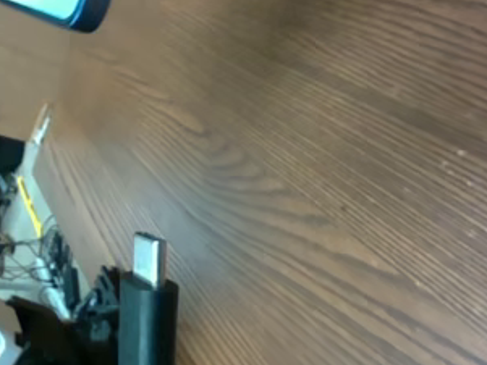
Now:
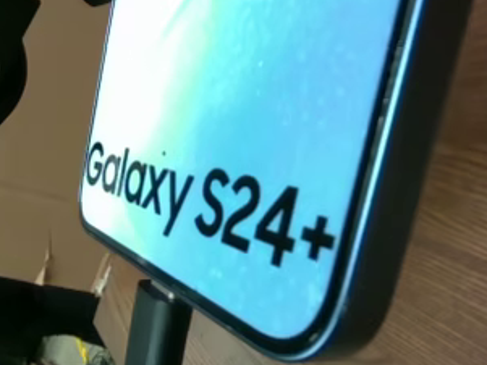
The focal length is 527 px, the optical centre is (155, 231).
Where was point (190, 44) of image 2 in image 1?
out of view
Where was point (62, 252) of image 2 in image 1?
[0, 99]
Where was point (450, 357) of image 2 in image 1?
[309, 166]
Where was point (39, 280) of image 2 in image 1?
out of view
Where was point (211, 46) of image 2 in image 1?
out of view
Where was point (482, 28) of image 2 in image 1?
out of view
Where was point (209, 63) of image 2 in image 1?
out of view
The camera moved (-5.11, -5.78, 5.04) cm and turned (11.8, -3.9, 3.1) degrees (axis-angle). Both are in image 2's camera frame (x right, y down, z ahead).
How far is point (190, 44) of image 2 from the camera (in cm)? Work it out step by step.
Match in image 1: out of view, so can't triangulate
Depth ≈ 7.8 cm
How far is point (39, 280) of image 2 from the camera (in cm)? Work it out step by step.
Match in image 1: out of view, so can't triangulate
Depth ≈ 84.9 cm
